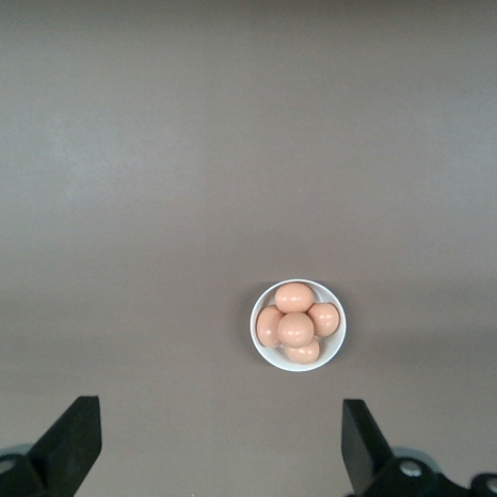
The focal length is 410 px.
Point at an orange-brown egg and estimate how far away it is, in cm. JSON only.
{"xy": [269, 317], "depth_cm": 52.9}
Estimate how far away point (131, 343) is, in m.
0.584
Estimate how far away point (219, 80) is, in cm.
52.2
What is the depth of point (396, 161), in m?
0.523
